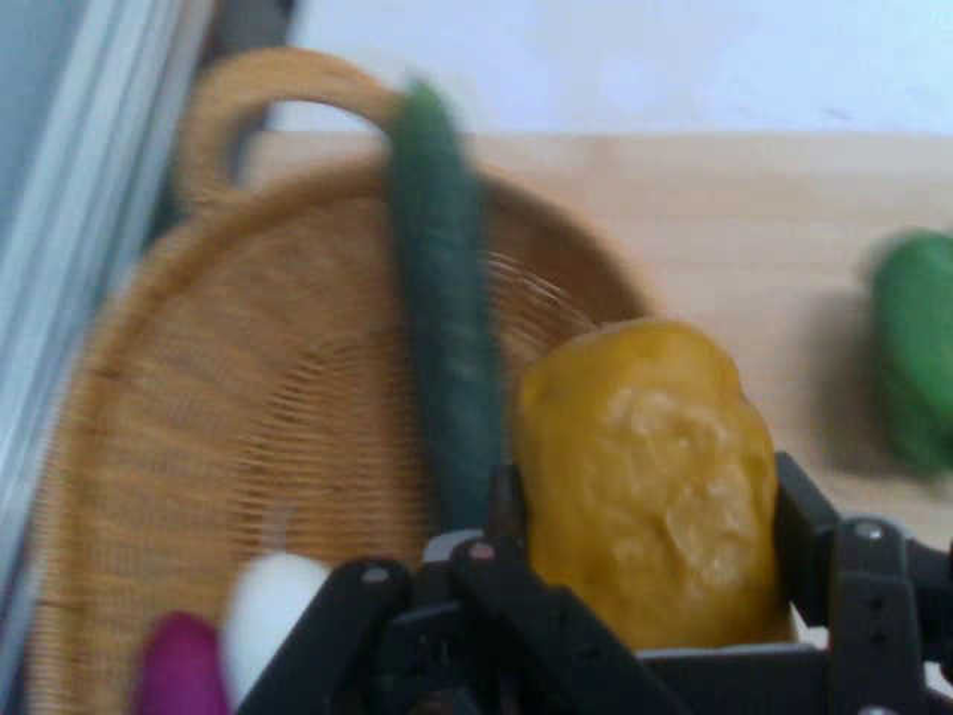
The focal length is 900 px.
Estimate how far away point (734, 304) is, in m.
0.39
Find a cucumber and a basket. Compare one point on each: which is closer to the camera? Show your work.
Cucumber: at (444, 313), depth: about 36.4 cm
Basket: at (194, 401), depth: about 41.8 cm
Comparison: 36.4 < 41.8
Closer: cucumber
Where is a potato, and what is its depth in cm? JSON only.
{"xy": [648, 478], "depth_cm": 15.6}
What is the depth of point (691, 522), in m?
0.15
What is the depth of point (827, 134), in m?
0.41
